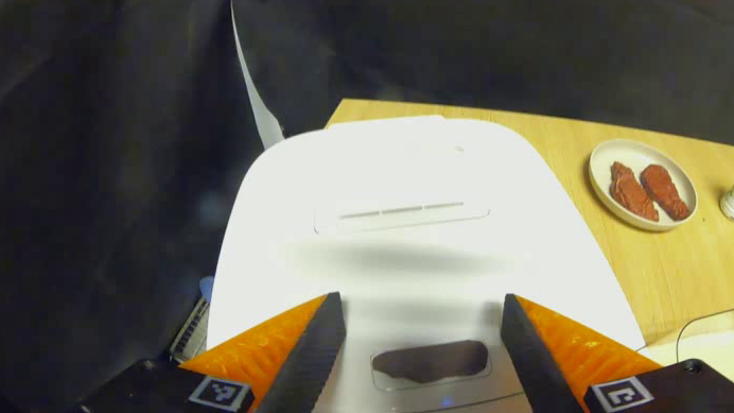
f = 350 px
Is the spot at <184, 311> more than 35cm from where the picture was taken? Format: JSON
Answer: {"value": true}
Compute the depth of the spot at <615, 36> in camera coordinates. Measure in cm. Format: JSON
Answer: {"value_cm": 40.1}
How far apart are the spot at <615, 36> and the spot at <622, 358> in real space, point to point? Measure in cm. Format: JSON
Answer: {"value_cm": 61.1}
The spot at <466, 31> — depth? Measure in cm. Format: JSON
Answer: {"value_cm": 51.4}
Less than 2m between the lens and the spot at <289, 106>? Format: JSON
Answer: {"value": true}
